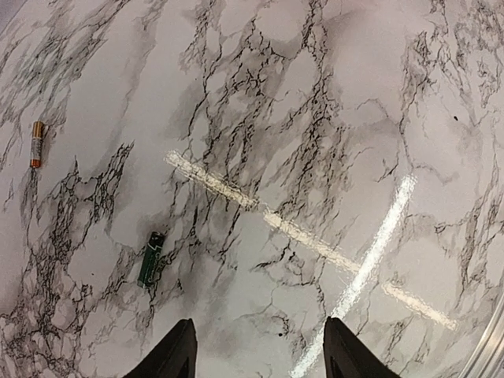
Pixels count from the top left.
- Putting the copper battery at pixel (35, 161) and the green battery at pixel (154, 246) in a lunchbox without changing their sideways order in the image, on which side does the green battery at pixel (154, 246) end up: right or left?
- Right.
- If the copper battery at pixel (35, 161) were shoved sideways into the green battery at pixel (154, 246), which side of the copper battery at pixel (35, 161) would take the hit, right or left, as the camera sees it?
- Right.
